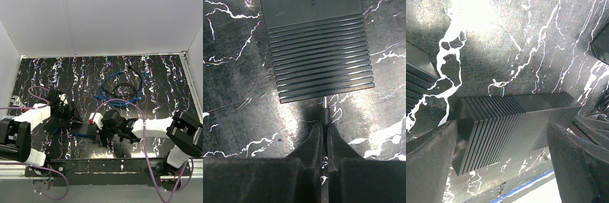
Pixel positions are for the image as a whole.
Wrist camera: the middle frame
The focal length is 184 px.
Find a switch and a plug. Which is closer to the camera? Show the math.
Switch: pixel (317, 55), depth: about 12.1 cm
Plug: pixel (324, 110), depth: about 14.2 cm
Depths: 12.1 < 14.2
Closer: switch
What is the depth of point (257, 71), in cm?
14.7
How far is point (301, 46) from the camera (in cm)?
12.0
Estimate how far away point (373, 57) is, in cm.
14.9
